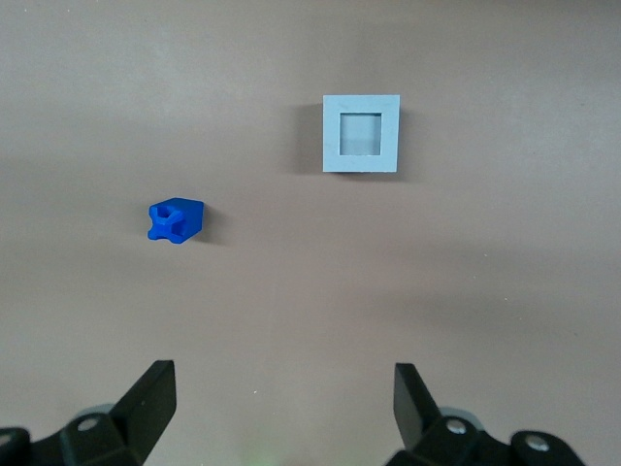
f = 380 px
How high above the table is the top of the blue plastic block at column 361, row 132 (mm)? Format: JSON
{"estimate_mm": 80}
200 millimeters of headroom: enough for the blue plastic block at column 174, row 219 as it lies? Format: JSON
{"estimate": true}
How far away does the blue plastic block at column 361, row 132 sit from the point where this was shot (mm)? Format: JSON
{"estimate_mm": 456}
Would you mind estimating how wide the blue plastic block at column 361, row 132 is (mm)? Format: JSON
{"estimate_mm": 91}
